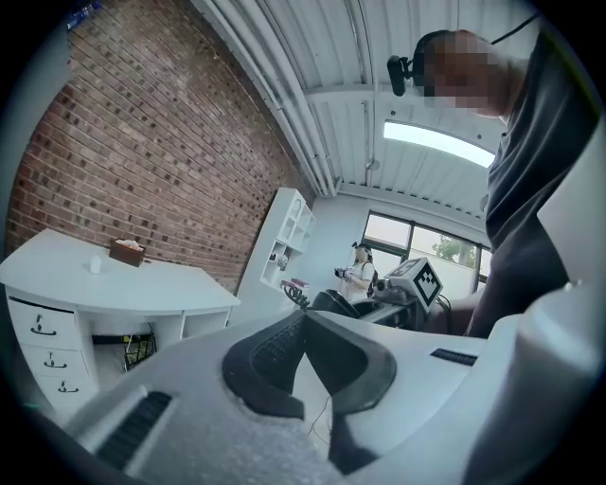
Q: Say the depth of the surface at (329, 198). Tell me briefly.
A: 9.5 ft.
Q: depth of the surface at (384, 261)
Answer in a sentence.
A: Its depth is about 8.5 ft.
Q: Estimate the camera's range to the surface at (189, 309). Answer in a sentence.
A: I'd estimate 1.8 ft.
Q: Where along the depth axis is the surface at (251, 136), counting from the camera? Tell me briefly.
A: Roughly 4.1 ft from the viewpoint.
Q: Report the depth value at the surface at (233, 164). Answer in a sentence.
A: The camera is 3.9 ft from the surface at (233, 164).
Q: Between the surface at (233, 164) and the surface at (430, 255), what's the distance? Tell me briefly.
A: Straight line: 11.8 ft.
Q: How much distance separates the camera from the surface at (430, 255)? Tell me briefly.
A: About 7.7 ft.
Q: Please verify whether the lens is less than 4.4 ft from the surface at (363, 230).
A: No
